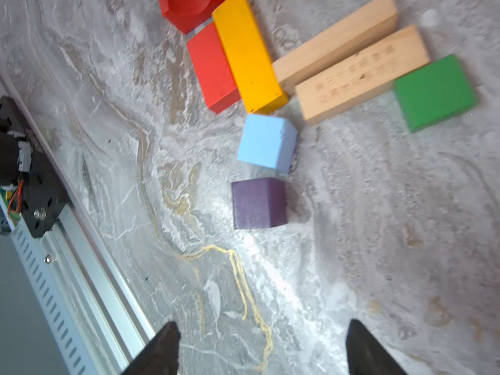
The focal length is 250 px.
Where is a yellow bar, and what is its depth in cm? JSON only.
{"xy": [264, 97], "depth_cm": 17.9}
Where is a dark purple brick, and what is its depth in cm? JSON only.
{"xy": [256, 195], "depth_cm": 16.1}
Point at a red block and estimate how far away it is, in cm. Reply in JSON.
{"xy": [205, 49], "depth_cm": 20.1}
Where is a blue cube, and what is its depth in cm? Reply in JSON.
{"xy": [269, 138], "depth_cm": 16.0}
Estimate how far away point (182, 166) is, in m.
0.225
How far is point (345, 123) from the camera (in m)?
0.170
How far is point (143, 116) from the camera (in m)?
0.247
